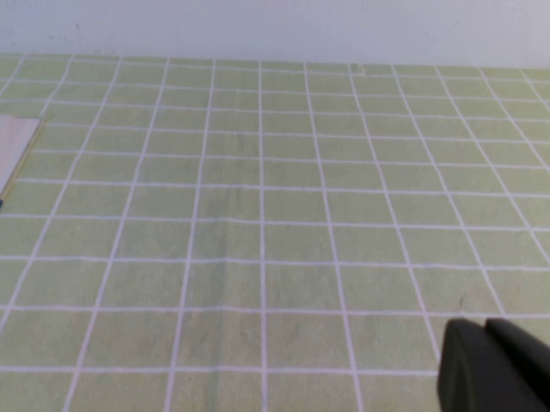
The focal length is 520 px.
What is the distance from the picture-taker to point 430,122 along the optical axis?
0.446 m

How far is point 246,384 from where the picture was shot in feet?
0.830

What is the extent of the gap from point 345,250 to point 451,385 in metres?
0.220

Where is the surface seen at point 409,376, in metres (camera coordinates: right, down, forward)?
(0.073, 0.084, 0.267)

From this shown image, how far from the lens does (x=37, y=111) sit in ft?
1.305

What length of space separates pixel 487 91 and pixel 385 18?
0.120 meters

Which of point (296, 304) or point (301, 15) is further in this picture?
point (301, 15)

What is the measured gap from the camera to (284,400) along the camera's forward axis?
249 millimetres

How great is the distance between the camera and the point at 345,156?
0.397 metres

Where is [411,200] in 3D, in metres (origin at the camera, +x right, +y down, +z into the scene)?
(0.102, -0.009, 0.367)

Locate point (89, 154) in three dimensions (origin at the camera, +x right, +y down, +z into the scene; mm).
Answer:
(-125, -42, 366)

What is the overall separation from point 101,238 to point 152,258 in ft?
0.114

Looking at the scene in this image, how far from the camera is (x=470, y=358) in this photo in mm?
94

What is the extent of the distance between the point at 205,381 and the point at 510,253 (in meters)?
0.215

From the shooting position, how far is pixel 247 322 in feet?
0.913

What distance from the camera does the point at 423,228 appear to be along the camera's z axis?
1.141ft

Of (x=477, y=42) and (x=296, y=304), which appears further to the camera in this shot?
(x=477, y=42)

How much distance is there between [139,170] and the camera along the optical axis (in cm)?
35.9

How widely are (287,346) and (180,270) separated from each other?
76 millimetres

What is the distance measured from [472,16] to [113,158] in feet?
1.160

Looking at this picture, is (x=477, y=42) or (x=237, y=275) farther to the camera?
(x=477, y=42)
